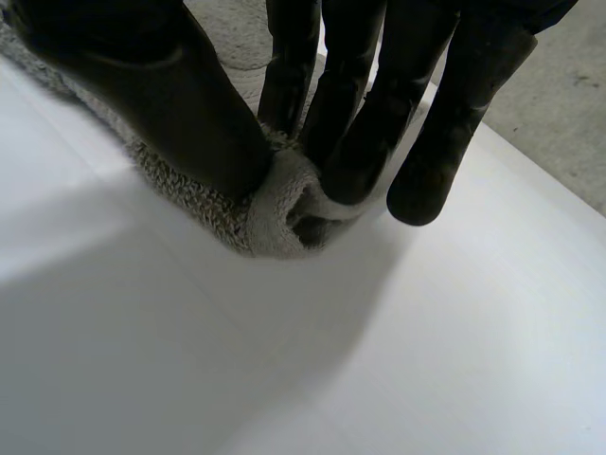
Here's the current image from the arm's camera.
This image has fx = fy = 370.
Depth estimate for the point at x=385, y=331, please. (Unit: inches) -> About 10.5 in.
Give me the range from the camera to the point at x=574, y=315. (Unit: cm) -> It's 36.4 cm away.
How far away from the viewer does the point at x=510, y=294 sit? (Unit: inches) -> It's 13.5 in away.
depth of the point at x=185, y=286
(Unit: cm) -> 22.5 cm from the camera.
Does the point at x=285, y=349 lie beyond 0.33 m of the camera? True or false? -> False.
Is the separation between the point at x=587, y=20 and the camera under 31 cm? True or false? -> False.
